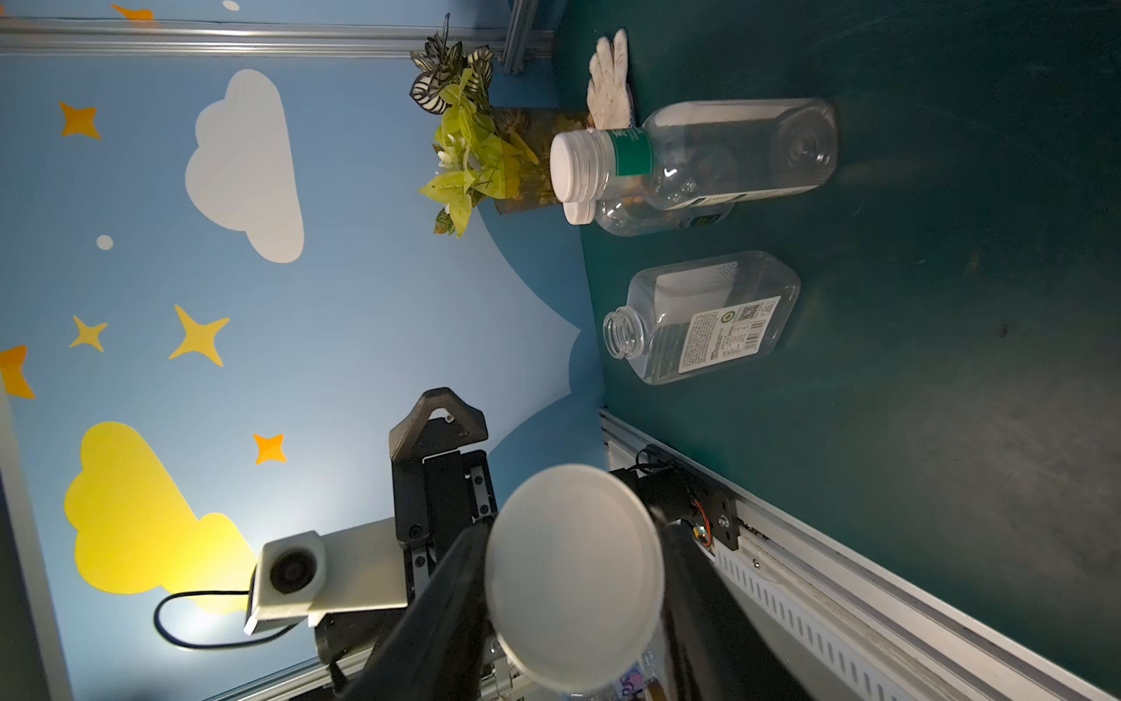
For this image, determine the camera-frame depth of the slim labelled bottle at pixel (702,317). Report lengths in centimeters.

31.5 centimeters.

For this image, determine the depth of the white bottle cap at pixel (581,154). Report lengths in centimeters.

23.7 centimeters.

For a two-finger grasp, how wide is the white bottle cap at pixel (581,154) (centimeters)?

4.1 centimeters.

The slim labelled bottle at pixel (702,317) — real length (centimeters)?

16.5 centimeters.

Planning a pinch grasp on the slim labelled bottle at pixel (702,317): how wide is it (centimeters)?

9.6 centimeters.

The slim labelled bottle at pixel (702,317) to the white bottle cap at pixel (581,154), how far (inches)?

6.1 inches.

